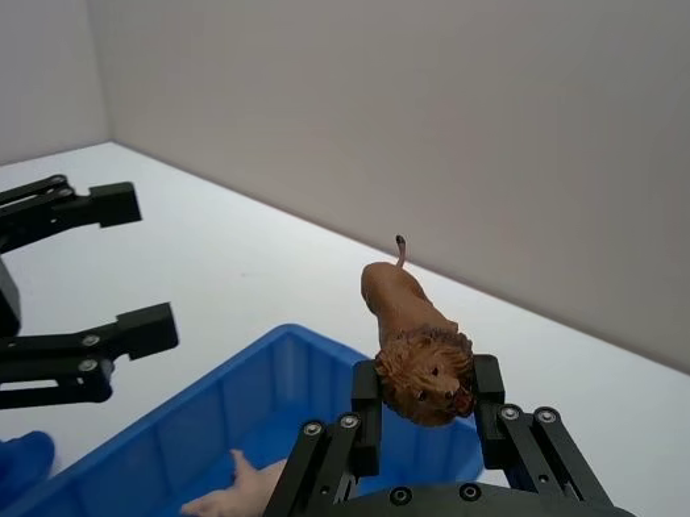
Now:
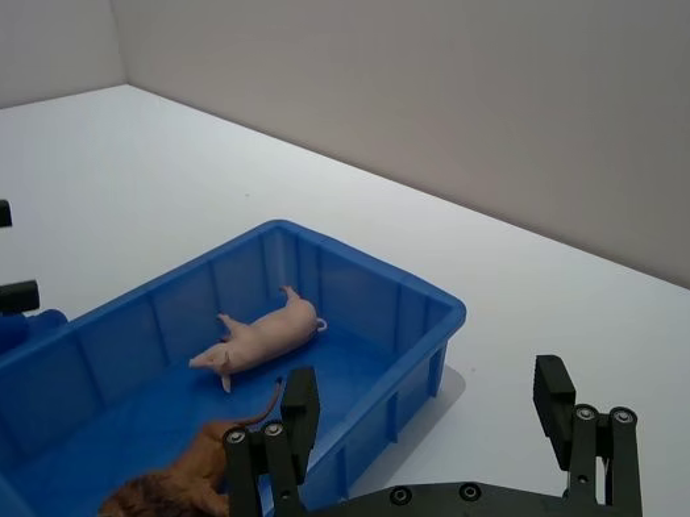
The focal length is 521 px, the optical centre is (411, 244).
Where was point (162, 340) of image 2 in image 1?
[166, 470]
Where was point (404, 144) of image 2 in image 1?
[407, 220]
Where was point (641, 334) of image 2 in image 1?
[663, 437]
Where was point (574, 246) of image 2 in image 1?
[583, 331]
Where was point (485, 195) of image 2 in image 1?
[491, 275]
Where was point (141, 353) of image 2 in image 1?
[143, 488]
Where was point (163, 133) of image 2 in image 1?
[153, 201]
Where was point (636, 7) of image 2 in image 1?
[651, 105]
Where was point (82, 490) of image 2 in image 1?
out of view
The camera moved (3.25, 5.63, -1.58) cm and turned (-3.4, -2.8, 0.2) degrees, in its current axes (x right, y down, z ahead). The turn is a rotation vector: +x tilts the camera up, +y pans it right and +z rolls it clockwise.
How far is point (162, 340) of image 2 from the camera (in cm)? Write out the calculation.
In image 1: (166, 470)
Lens distortion: small
Without the rotation = (166, 470) rotated by (3.4, 2.8, -0.2) degrees = (202, 431)
Shift in y = 431 - 340 = 91 px
Pixels from centre = 431 - 244 = 187 px
Depth = (focal length * move down - pixels from centre * move ahead) / shift = (521 * 5.63 - 187 * (-1.58)) / 91 = (2933.23 - (-295.46)) / 91 = 3228.69 / 91 = 35.5 cm
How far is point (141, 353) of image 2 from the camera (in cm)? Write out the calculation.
In image 1: (143, 488)
Lens distortion: small
Without the rotation = (143, 488) rotated by (3.4, 2.8, -0.2) degrees = (181, 447)
Shift in y = 447 - 353 = 94 px
Pixels from centre = 447 - 244 = 203 px
Depth = (focal length * move down - pixels from centre * move ahead) / shift = (521 * 5.63 - 203 * (-1.58)) / 94 = (2933.23 - (-320.74)) / 94 = 3253.97 / 94 = 34.6 cm
